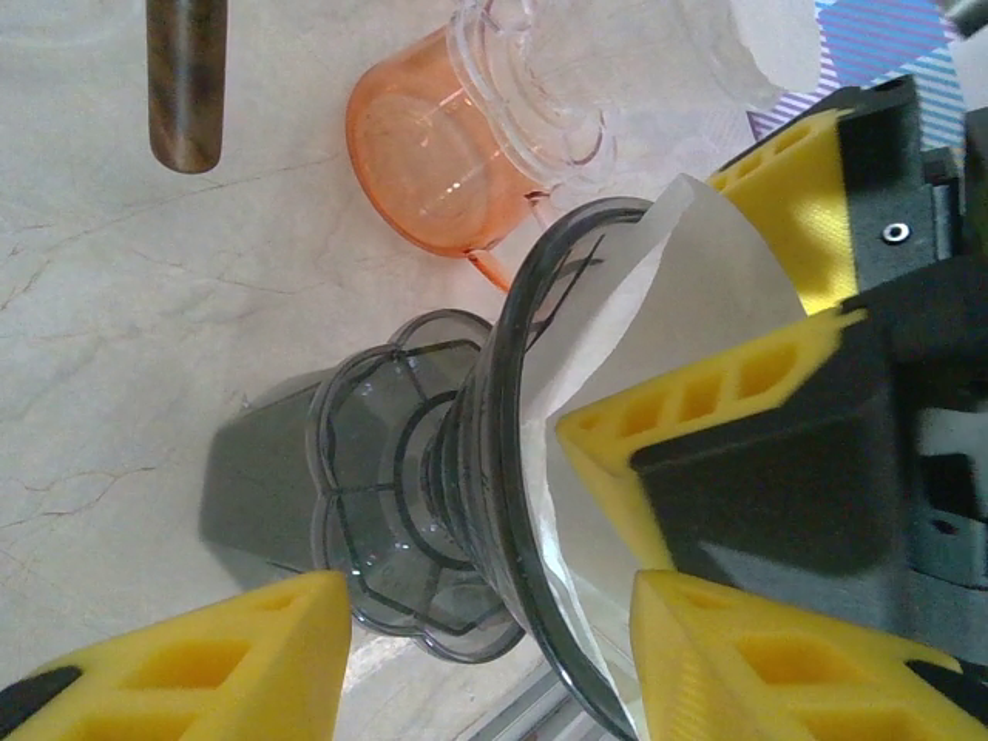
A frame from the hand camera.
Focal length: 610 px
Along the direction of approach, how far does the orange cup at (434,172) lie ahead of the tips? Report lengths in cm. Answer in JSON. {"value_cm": 23.7}
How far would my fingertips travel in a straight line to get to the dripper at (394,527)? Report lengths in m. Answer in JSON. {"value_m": 0.065}
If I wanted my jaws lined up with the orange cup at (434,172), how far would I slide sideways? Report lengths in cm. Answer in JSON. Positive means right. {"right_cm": -2.5}
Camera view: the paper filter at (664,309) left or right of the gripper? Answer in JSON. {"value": "right"}
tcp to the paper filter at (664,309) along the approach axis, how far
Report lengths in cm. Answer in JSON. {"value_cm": 3.9}
